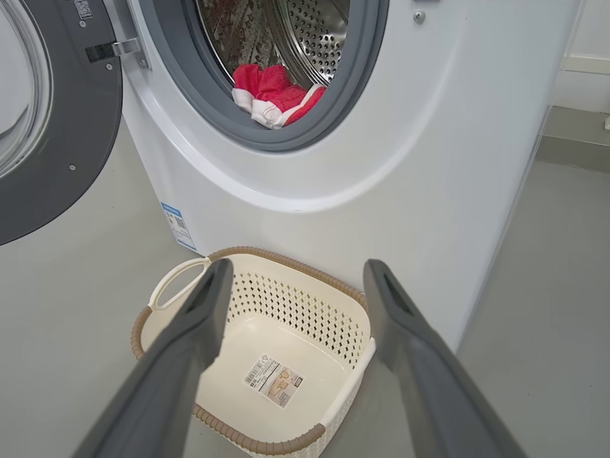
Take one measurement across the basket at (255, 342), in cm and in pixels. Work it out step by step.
Real size ≈ 22.7 cm
Endpoints: (207, 424), (302, 263)
Size in pixels = √((302 - 207)² + (424 - 263)²) = 187 px
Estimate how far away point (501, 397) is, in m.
0.430
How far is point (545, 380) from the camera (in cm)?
44.0
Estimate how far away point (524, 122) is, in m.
0.226
